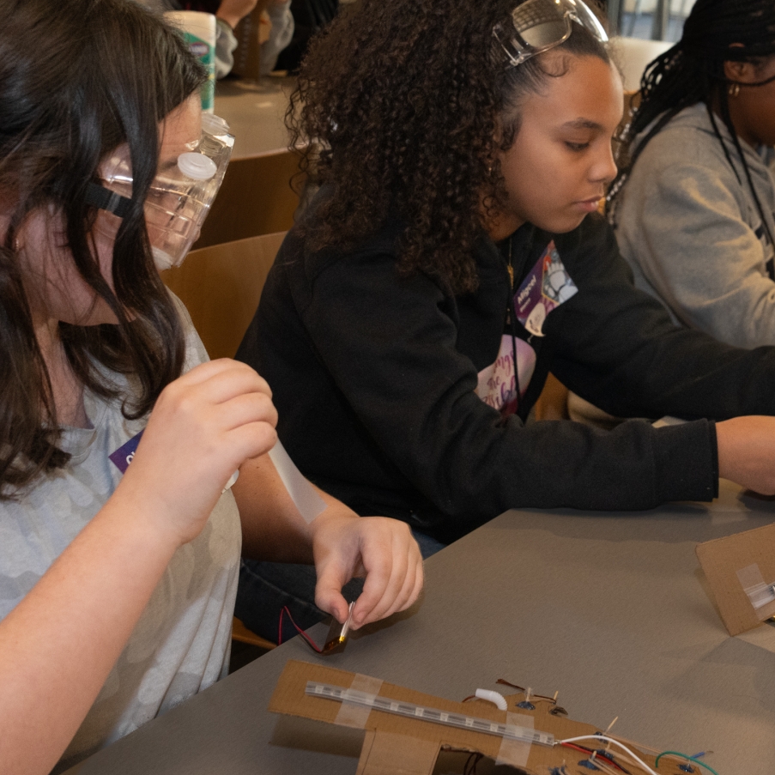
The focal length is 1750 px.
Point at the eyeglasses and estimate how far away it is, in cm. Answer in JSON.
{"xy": [172, 191], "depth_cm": 123.5}
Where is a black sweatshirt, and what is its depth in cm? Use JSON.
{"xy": [448, 378], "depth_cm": 163.6}
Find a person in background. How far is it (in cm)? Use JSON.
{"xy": [489, 281], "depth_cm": 176.5}
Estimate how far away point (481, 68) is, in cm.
169.6
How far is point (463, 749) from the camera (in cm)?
115.6
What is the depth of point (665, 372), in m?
1.933
